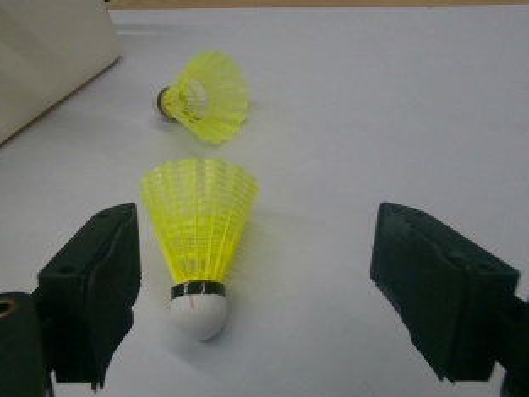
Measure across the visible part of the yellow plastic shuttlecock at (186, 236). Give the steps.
Actual size ≈ 6.9 cm
Endpoints: (170, 302), (205, 159)
Apparent size = sqrt((205 - 170)^2 + (302 - 159)^2) = 147 px
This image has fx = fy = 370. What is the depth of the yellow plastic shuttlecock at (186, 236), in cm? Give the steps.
Distance from the camera = focal length * actual size / apparent size = 370 * 6.9 / 147 = 17.4 cm
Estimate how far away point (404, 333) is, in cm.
16.0
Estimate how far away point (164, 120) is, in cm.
32.3
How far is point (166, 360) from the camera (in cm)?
17.4
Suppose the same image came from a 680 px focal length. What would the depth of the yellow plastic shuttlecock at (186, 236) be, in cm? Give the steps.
Distance from the camera = focal length * actual size / apparent size = 680 * 6.9 / 147 = 31.9 cm
